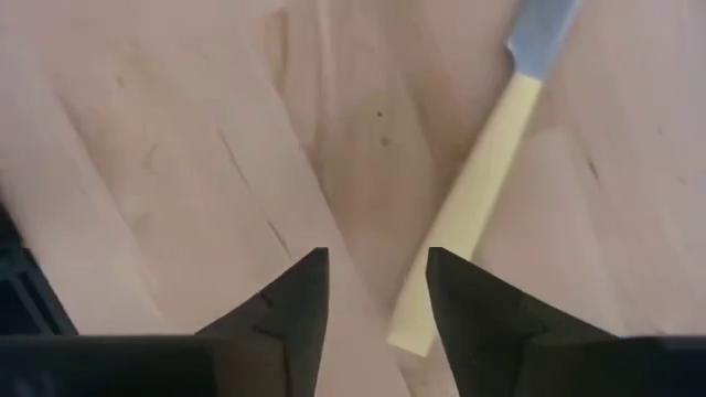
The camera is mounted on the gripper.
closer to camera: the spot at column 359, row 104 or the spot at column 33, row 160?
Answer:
spot at column 359, row 104
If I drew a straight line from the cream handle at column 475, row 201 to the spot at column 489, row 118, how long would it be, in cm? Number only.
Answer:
3.1
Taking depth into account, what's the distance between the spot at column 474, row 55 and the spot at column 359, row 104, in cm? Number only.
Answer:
4.5
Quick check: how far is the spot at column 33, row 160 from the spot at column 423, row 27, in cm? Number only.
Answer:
18.2
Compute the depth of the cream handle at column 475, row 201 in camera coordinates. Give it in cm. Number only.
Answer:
13.8
